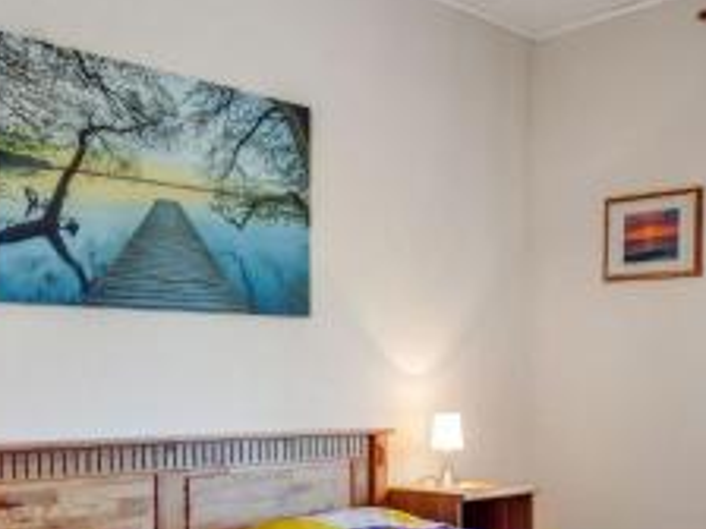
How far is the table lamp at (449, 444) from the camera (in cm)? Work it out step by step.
Opposite edges: (445, 411), (449, 487)
True size ≈ 29.6 cm
Apparent size = √((449 - 445)² + (487 - 411)²) = 76 px
Focal length ≈ 1040 px
Distance = focal length · true size / apparent size = 1040 · 29.6 / 76 = 405.1 cm
